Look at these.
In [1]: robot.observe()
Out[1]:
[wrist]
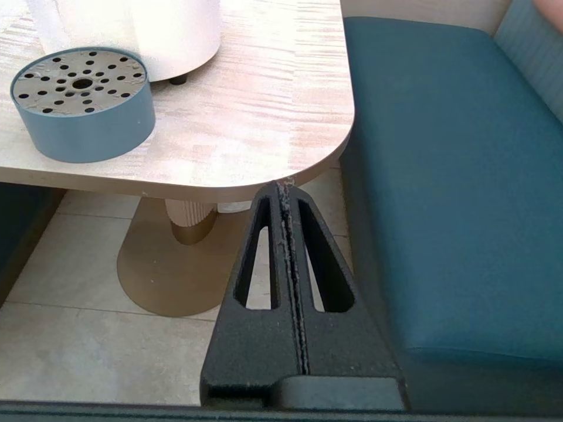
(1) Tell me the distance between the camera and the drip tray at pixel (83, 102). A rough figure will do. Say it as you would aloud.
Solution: thirty centimetres
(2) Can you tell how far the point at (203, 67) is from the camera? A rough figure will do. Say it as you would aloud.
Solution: forty-four centimetres
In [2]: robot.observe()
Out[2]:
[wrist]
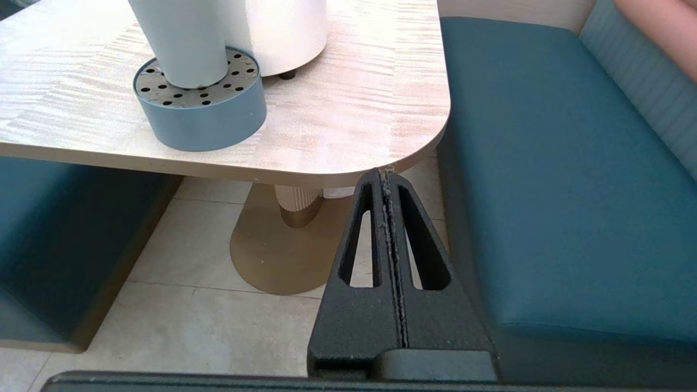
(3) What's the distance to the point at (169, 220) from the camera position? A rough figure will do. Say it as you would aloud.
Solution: one hundred twenty centimetres
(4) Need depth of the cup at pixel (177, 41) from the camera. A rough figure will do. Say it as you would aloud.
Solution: twenty-nine centimetres
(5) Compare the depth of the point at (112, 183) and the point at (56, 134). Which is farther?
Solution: the point at (112, 183)
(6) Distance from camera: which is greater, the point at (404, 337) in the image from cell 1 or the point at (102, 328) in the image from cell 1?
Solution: the point at (102, 328) in the image from cell 1
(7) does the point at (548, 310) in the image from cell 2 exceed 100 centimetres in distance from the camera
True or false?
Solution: false
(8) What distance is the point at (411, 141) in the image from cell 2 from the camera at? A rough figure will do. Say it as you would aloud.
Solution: thirty-five centimetres
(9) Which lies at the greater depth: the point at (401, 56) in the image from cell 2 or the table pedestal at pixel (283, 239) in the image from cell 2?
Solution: the table pedestal at pixel (283, 239) in the image from cell 2
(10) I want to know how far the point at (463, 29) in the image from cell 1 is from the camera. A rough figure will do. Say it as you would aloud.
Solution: one hundred twenty-six centimetres
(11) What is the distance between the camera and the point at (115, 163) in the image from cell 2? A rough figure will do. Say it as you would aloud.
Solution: thirty-four centimetres
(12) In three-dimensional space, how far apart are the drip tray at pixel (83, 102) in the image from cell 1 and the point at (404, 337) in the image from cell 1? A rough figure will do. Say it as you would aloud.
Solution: fifty-four centimetres
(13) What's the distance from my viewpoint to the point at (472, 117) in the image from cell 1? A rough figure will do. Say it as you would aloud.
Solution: ninety-four centimetres
